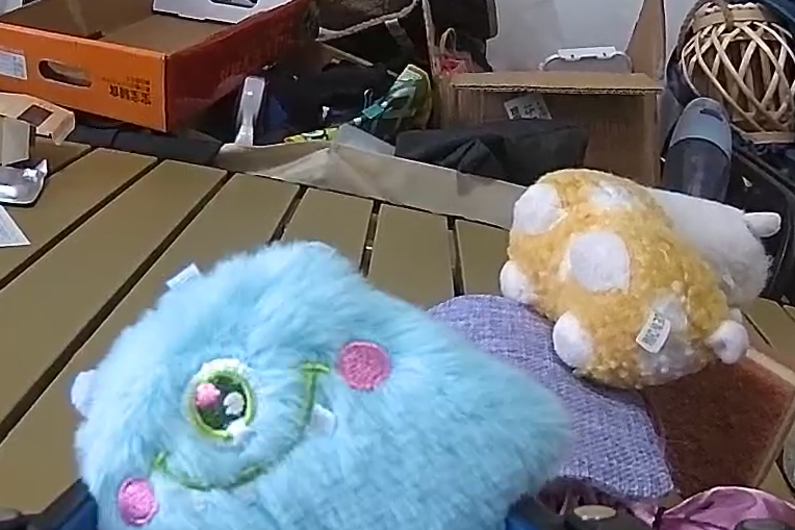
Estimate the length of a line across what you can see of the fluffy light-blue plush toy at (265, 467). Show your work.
Actual size ≈ 8.0 cm
Edges: (80, 468), (558, 466)
Apparent size = √((558 - 80)² + (468 - 466)²) = 478 px
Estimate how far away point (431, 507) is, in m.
0.116
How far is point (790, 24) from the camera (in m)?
0.863
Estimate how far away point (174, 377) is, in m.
0.125
